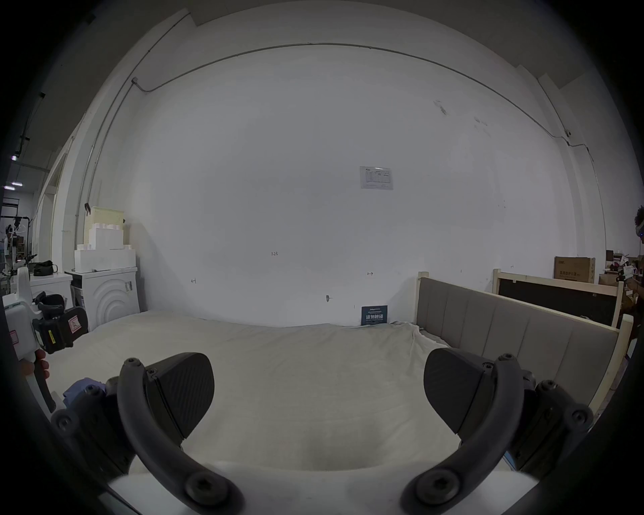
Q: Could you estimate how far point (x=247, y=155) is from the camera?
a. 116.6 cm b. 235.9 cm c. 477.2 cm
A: a.
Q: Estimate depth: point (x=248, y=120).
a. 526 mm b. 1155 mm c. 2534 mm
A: b.
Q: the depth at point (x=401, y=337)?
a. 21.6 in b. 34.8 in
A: b.
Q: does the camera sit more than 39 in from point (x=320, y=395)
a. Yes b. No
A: b.
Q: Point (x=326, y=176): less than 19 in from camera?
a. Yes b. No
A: b.
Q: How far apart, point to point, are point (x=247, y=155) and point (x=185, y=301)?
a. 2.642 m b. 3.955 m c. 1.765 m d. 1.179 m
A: d.
